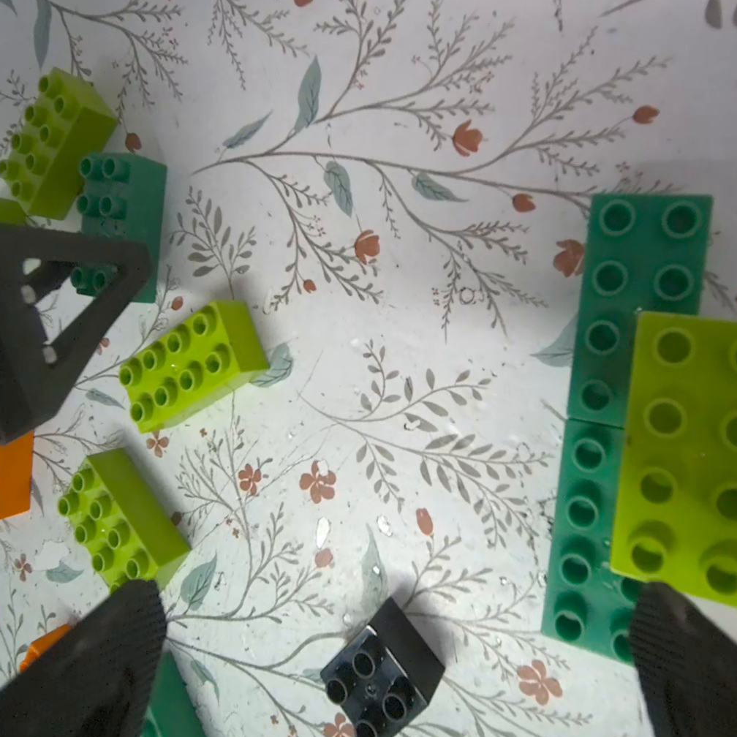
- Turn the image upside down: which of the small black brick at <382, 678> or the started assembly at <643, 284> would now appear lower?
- The started assembly.
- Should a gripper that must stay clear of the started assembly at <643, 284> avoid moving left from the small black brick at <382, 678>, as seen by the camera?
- No.
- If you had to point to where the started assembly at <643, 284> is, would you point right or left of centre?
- Right.
